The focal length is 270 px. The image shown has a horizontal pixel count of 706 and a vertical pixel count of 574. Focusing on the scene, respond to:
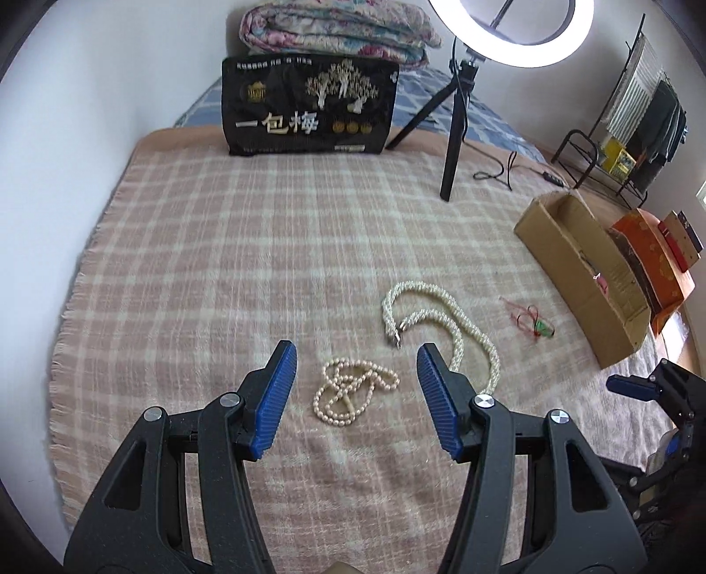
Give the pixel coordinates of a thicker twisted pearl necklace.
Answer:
(445,319)

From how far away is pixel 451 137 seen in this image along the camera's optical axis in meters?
0.314

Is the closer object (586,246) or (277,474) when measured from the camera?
(277,474)

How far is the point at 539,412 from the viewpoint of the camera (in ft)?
0.648

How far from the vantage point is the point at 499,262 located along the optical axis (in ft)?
0.968

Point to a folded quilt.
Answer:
(335,30)

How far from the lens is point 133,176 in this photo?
0.886ft

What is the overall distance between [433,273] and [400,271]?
35mm

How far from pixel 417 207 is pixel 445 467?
0.284m

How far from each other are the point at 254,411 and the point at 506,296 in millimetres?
278

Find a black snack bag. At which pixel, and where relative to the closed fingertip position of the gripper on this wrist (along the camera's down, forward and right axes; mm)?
(309, 111), offset (-253, 172, -58)

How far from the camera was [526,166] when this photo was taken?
493mm

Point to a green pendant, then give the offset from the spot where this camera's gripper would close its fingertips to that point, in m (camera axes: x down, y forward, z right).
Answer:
[539, 324], offset (0.017, 0.123, 0.210)

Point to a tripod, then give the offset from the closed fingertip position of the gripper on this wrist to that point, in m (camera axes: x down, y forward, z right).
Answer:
(458, 123), offset (-0.239, 0.167, 0.137)

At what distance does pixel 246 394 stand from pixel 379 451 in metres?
0.132

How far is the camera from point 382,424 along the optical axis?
181mm

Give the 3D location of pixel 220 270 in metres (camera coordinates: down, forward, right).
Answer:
(-0.008, 0.225, -0.121)

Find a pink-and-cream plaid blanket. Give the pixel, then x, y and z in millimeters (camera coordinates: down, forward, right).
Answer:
(264, 265), at (-12, 237, -82)

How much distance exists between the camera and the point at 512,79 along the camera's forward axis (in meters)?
1.170

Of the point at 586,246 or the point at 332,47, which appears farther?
the point at 332,47

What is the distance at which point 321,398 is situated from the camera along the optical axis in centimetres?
18.3

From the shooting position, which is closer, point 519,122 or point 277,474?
point 277,474

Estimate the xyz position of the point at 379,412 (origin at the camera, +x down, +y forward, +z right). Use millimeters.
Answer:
(100, 185, 18)
